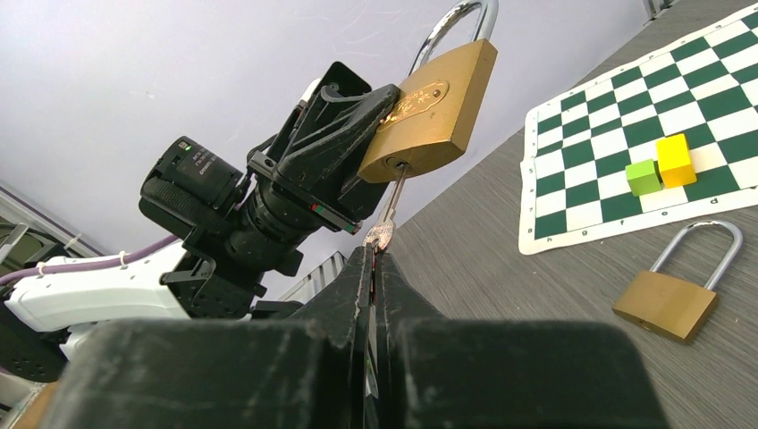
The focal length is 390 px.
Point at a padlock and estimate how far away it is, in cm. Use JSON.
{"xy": [664, 303], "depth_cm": 30.0}
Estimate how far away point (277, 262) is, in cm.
31.2
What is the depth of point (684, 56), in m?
0.503
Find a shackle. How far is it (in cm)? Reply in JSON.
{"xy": [701, 223], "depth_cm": 33.5}
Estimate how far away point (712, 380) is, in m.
0.262
